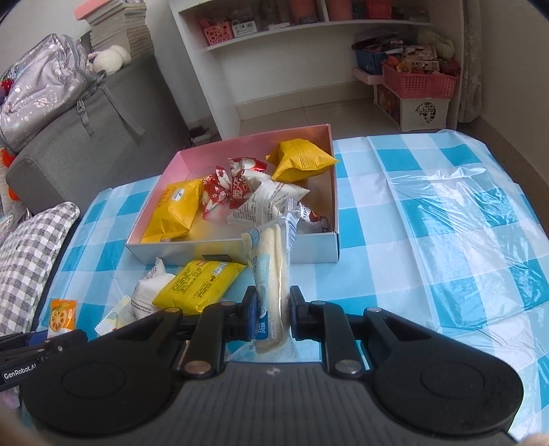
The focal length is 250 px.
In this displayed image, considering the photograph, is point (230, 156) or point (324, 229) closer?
point (324, 229)

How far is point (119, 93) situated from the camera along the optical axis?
2.057ft

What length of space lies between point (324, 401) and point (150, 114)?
1.037m

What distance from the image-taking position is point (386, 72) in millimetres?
813

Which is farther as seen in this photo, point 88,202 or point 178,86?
point 178,86

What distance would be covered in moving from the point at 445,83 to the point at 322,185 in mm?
859

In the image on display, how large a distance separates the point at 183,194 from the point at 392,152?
0.306 m

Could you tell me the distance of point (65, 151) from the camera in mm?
435

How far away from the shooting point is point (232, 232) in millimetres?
309

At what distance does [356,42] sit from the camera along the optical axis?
0.911 m

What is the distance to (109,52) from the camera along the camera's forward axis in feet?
1.855

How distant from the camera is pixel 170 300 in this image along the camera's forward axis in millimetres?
210

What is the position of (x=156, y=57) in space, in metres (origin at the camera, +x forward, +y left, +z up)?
(0.881, 0.533, 0.808)

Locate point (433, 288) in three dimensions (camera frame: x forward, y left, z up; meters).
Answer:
(0.204, -0.153, -0.053)

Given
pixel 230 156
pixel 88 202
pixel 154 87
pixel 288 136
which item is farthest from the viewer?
pixel 154 87

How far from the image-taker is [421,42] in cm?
67.5

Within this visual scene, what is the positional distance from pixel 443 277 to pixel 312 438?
236 mm
